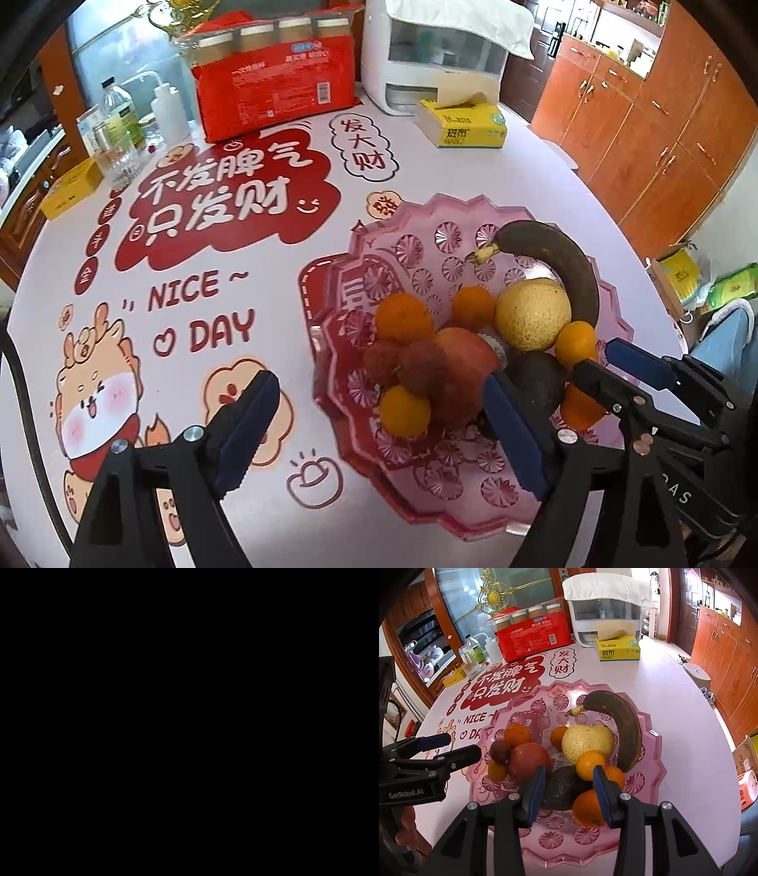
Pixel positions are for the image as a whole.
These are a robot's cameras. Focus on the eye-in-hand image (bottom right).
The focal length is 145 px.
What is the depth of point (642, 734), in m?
0.17
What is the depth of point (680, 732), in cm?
22.7
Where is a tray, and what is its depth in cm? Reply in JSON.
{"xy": [559, 852], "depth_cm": 11.2}
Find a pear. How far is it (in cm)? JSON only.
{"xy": [587, 741], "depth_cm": 16.7}
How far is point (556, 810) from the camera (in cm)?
16.4
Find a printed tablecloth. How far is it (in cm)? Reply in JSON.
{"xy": [663, 700], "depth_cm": 27.8}
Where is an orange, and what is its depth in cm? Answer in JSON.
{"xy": [587, 807], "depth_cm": 12.9}
